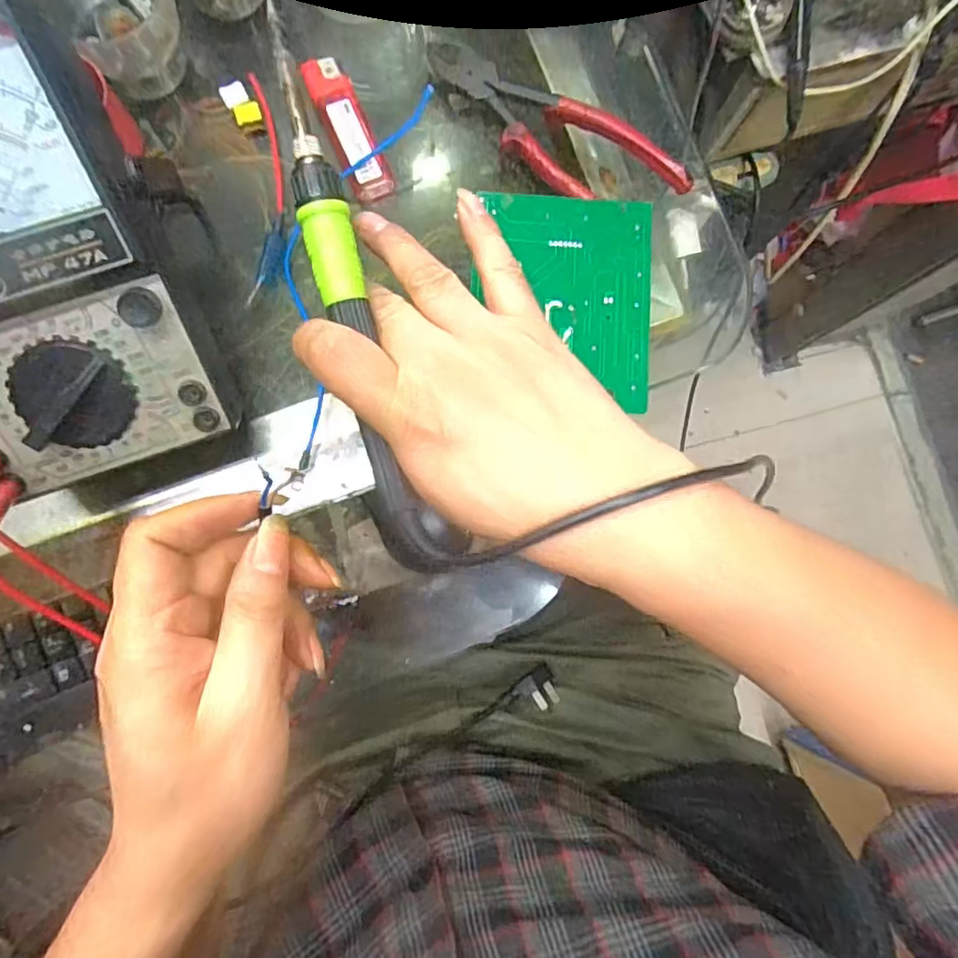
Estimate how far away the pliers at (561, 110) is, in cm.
32.1
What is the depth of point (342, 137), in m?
0.317
